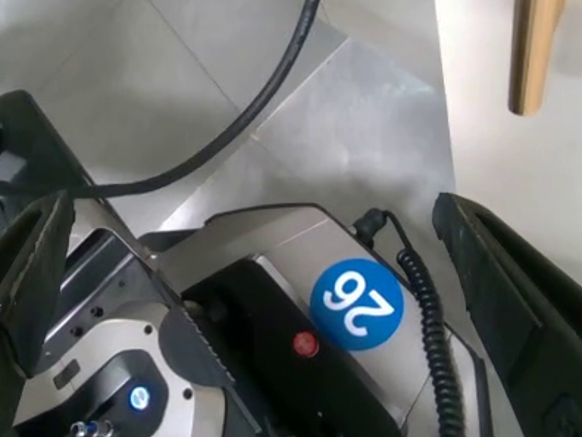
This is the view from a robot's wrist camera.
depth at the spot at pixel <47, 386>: 0.382 m
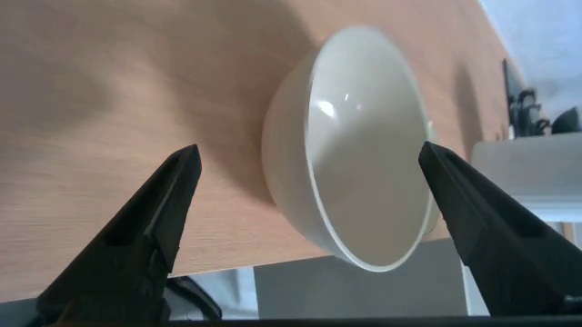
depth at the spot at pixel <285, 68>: 0.196 m
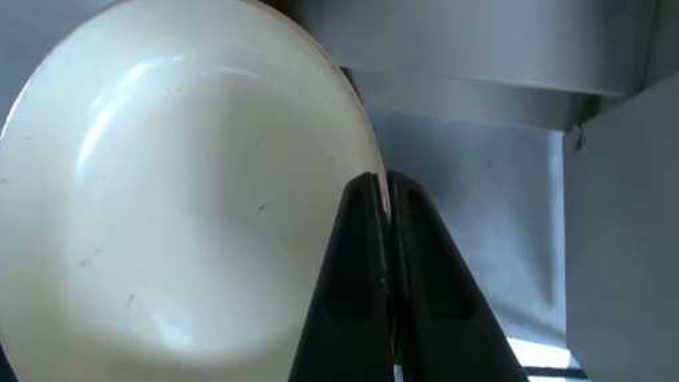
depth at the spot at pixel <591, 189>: 0.616 m
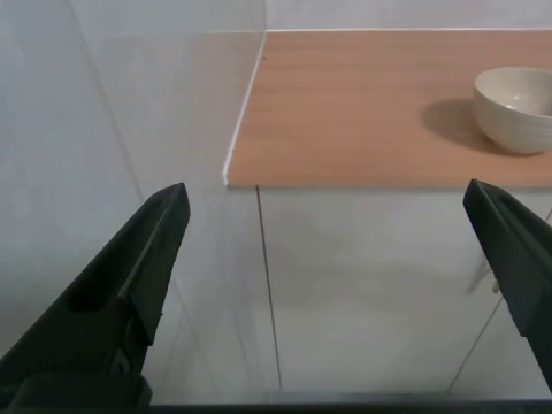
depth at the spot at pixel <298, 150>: 0.409 m
